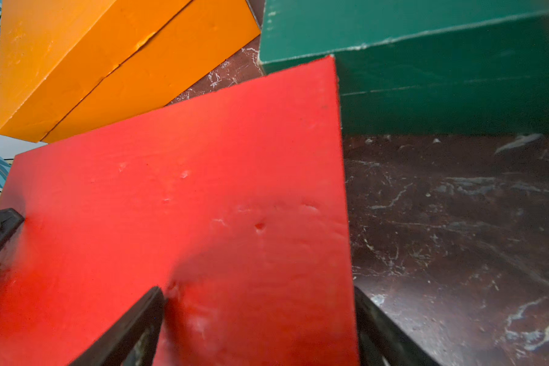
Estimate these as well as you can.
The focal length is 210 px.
left/right distance from the fingertips to the orange shoebox
[centimeters]
Left 16.7 cm.
How far is it, along the gripper's heading, from the fingertips to the orange shoebox in centimeters?
18.4 cm.
